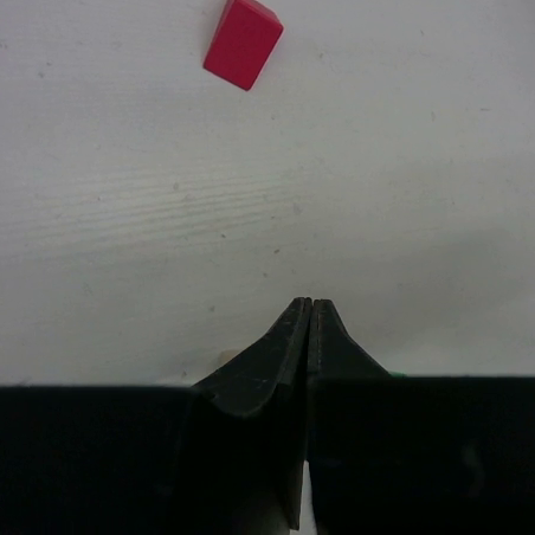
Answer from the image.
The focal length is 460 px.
Q: Any idea how wide the red block is? Use cm. No need to be exact. Don't use digits.
A: three centimetres
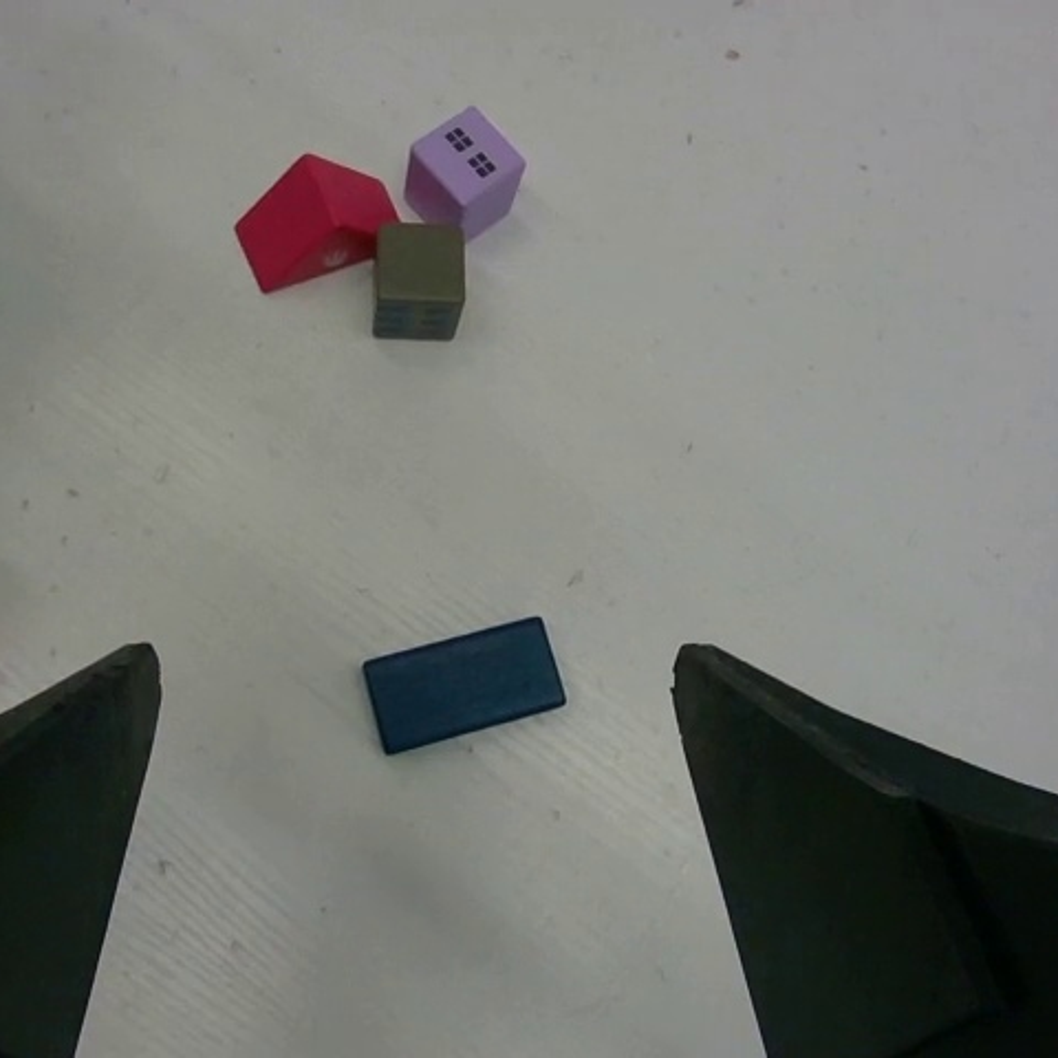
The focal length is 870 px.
Q: Any idea how wide the dark olive cube at (x=417, y=254) is? Use cm. No need to be exact. Don't use digits.
A: three centimetres
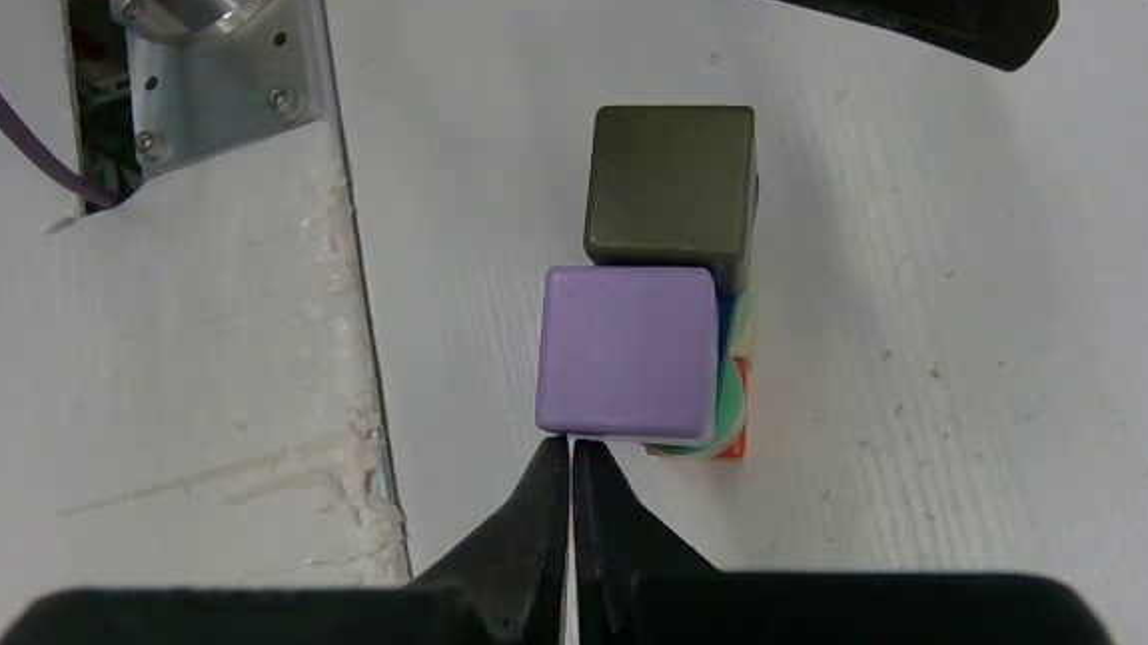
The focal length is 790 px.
Q: Any idea how wide the purple cube is? Use cm. No need to be exact. Don't use digits.
A: three centimetres
